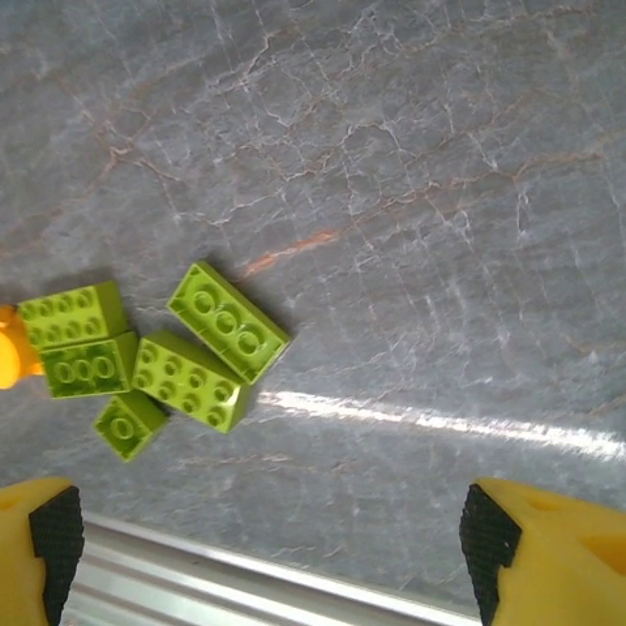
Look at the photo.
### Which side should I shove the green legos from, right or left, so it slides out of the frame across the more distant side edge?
left

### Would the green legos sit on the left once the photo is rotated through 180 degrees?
no

